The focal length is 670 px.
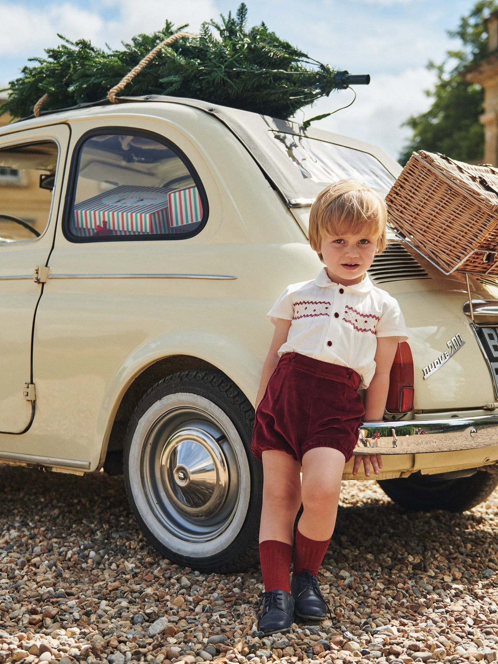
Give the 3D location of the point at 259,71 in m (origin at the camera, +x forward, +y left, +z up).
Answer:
(3.44, -0.05, 1.33)

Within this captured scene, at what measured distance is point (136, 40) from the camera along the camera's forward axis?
384 centimetres

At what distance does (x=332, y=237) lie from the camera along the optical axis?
2.40 metres

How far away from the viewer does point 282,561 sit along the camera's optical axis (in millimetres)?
2367

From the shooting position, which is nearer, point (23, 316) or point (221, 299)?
point (221, 299)

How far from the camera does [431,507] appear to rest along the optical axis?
3.87m

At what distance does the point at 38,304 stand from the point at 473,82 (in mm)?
22473

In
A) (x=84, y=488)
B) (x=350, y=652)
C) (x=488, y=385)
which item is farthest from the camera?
(x=84, y=488)

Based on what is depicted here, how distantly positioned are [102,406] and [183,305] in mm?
607

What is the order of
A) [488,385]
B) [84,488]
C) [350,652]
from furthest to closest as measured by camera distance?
[84,488]
[488,385]
[350,652]

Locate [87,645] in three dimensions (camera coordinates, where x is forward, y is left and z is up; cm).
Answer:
(218, 52, -101)

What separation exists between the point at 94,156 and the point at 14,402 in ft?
4.16

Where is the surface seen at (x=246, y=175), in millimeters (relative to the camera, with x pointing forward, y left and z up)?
(2826, 10, 656)

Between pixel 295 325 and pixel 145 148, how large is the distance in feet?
4.18

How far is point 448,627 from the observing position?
244 cm

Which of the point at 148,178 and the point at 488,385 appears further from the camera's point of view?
the point at 148,178

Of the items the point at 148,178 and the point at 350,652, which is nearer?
the point at 350,652

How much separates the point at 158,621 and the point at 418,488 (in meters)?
1.96

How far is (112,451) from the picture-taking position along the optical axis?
3.24 metres

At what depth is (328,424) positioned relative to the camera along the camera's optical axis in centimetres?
232

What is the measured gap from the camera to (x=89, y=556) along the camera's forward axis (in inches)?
120

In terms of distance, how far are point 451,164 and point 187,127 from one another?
3.77 feet

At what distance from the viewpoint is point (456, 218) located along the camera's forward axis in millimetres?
2602
